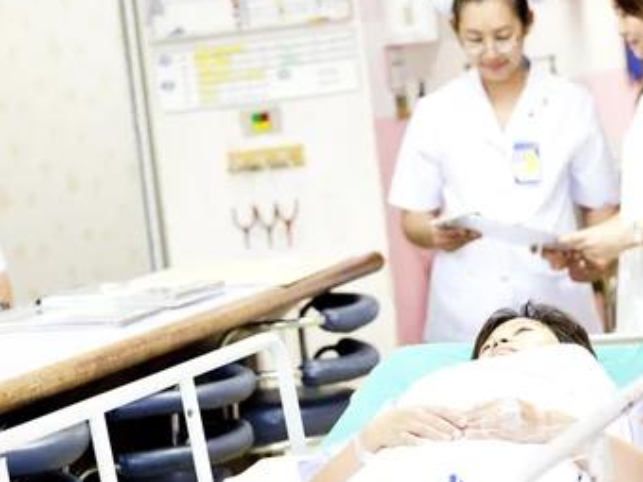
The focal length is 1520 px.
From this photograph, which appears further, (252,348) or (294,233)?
(294,233)

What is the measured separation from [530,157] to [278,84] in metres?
1.55

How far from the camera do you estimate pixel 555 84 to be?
3839mm

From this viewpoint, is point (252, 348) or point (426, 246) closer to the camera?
point (252, 348)

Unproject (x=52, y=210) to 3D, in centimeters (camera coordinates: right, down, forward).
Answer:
(-98, -11, 555)

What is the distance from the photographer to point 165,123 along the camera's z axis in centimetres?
524

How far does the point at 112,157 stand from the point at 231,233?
0.55 m

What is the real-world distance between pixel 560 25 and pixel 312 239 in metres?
1.12

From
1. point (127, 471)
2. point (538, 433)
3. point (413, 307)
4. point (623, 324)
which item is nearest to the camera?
point (538, 433)

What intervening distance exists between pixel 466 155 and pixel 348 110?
1290mm

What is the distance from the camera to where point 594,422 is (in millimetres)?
1818

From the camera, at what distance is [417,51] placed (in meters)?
5.13

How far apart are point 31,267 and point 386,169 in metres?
1.40

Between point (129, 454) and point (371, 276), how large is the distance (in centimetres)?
220

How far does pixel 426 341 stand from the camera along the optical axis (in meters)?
3.96

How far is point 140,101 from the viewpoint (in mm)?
5253

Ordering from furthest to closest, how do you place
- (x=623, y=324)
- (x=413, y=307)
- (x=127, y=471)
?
(x=413, y=307), (x=623, y=324), (x=127, y=471)

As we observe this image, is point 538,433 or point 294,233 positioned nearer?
point 538,433

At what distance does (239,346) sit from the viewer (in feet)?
8.69

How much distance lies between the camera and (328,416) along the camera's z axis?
11.9 ft

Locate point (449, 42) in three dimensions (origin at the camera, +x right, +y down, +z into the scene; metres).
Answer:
(0.44, -0.68, 5.22)

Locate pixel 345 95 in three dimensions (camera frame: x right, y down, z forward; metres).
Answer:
(0.08, -0.48, 5.06)

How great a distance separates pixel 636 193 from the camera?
3.52 m
